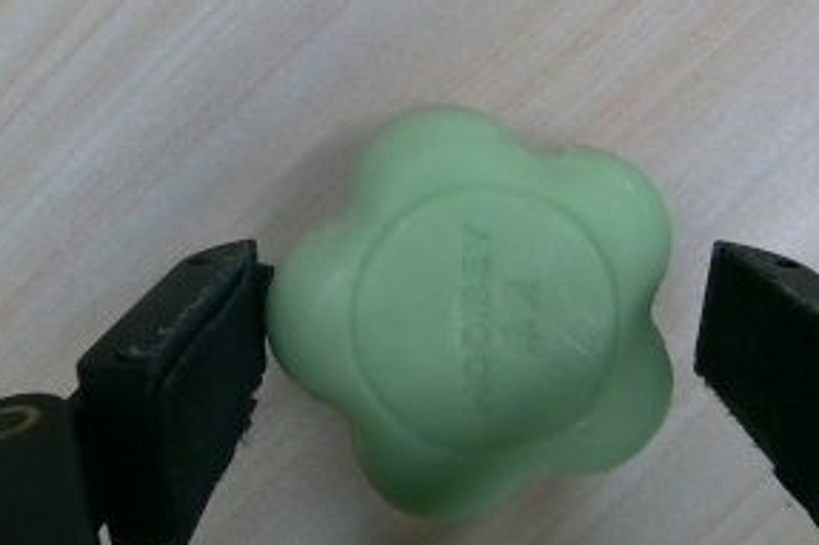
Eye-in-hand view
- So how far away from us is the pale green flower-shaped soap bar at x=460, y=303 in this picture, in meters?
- Around 0.090 meters.
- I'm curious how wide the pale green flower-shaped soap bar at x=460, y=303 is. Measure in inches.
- About 2.2 inches.
